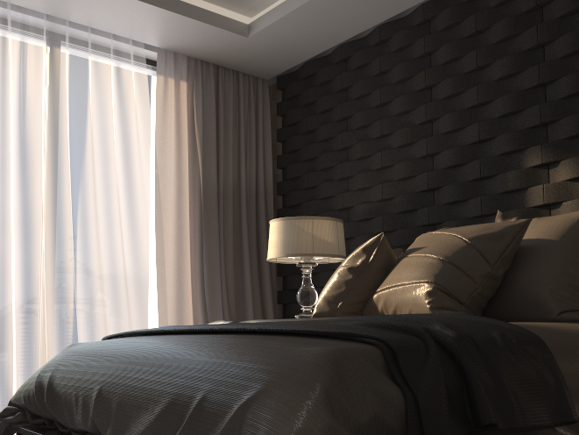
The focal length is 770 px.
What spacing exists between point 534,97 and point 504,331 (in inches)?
81.7

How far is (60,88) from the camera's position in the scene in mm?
4767

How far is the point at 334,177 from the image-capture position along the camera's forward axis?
515 centimetres

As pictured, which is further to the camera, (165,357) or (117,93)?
(117,93)

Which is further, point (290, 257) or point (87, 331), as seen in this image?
point (87, 331)

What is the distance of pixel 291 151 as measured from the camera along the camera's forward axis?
5601 millimetres

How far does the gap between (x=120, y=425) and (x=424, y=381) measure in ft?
3.02

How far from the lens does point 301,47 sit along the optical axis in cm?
526

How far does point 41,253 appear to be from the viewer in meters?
4.53

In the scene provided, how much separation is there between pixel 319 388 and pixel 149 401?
2.08 feet

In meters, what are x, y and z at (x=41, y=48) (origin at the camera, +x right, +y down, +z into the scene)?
(-1.46, -1.00, 4.71)

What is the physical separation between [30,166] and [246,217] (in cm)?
155

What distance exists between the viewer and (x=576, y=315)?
2672mm

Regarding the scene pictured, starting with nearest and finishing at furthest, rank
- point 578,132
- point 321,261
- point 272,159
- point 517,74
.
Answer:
point 578,132 < point 517,74 < point 321,261 < point 272,159

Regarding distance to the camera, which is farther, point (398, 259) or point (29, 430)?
point (398, 259)

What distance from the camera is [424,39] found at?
4.47 m

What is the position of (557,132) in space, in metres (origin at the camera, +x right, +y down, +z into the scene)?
(1.29, -0.41, 3.66)

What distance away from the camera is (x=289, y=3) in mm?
4697

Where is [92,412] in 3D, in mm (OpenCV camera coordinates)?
(-585, 580, 2302)

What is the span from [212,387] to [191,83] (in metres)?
3.89

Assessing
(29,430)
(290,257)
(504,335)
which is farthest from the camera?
(290,257)

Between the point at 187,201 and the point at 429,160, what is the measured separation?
5.63 feet

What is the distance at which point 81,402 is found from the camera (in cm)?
242
